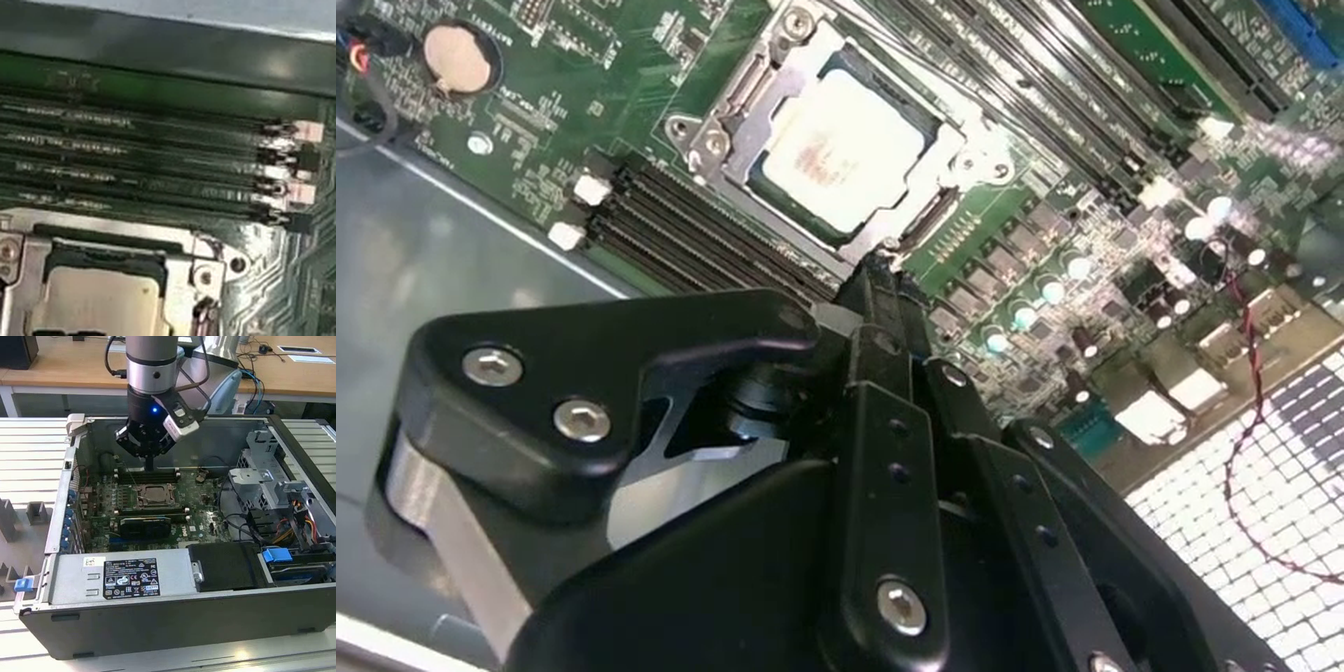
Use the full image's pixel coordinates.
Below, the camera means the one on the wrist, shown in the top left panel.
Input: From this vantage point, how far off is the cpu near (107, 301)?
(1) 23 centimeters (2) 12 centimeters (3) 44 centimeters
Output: (1) 23 centimeters
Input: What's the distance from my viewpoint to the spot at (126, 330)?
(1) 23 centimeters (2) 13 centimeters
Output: (1) 23 centimeters
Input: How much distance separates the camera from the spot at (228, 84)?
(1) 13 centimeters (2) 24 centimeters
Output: (2) 24 centimeters
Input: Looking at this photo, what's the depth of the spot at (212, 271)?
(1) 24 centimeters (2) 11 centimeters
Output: (1) 24 centimeters
